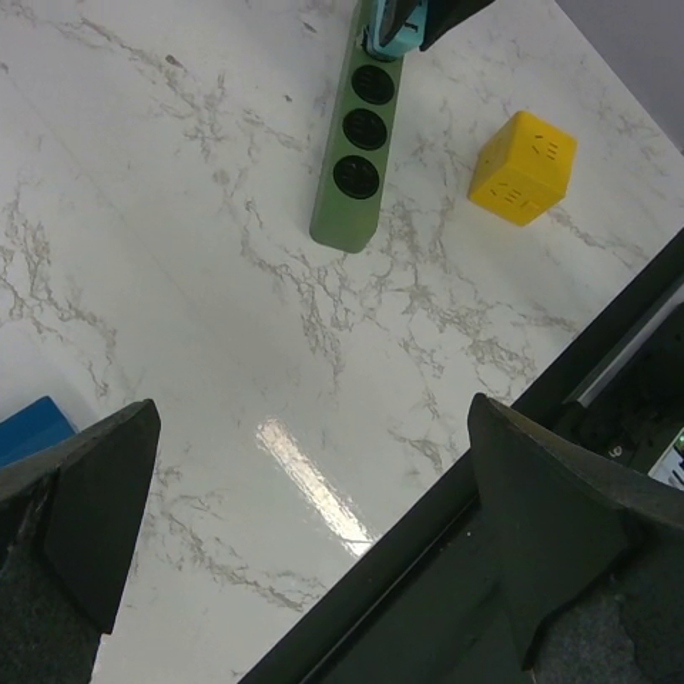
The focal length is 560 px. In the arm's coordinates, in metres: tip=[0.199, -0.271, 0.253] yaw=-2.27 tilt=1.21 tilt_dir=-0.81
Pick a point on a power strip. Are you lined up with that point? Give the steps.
Power strip: pixel (354, 141)
Going straight down, the gripper lands at: (216, 480)
Gap right in the picture ≈ 0.089 m
Gap up in the picture ≈ 0.253 m
Picture right, in the arm's axes = (cos(yaw), sin(yaw)) = (cos(-2.27), sin(-2.27)) = (-0.644, -0.765)
Picture up, in the arm's axes = (-sin(yaw), cos(yaw)) = (0.765, -0.644)
Move = gap right × picture right + gap up × picture up = 0.089 × (-0.644, -0.765) + 0.253 × (0.765, -0.644) = (0.136, -0.231) m
New position = tip + move = (0.199, -0.271) + (0.136, -0.231) = (0.335, -0.502) m
Distance to move = √(0.136² + (-0.231)²) = 0.268 m
Lined up (within 0.02 m)? 0.268 ≥ 0.02, so no
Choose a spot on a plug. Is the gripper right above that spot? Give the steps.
Plug: pixel (12, 438)
Going straight down, the gripper lands at: (216, 480)
Gap right in the picture ≈ -0.113 m
Gap up in the picture ≈ 0.015 m
Picture right, in the arm's axes = (cos(yaw), sin(yaw)) = (cos(-2.27), sin(-2.27)) = (-0.644, -0.765)
Picture up, in the arm's axes = (-sin(yaw), cos(yaw)) = (0.765, -0.644)
Move = gap right × picture right + gap up × picture up = -0.113 × (-0.644, -0.765) + 0.015 × (0.765, -0.644) = (0.084, 0.077) m
New position = tip + move = (0.199, -0.271) + (0.084, 0.077) = (0.283, -0.194) m
Distance to move = √(0.084² + 0.077²) = 0.114 m
Lined up (within 0.02 m)? 0.114 ≥ 0.02, so no
